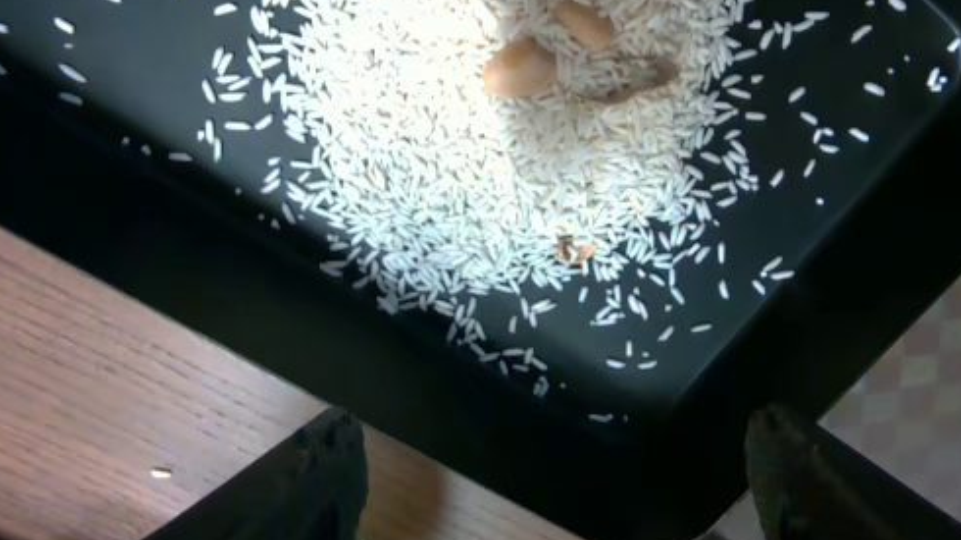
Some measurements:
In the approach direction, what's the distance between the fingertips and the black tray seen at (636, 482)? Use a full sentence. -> The black tray seen at (636, 482) lies ahead of the gripper tips, along the gripper axis, by 8 centimetres.
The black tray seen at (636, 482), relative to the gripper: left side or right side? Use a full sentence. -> Compared with the jaws, the black tray seen at (636, 482) is off to the right.
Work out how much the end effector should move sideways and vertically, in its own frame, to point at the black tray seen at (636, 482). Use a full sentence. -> In the end effector's frame, pointing the fingers straight at the black tray seen at (636, 482) calls for a shift of 3 centimetres to the right and 10 centimetres down.
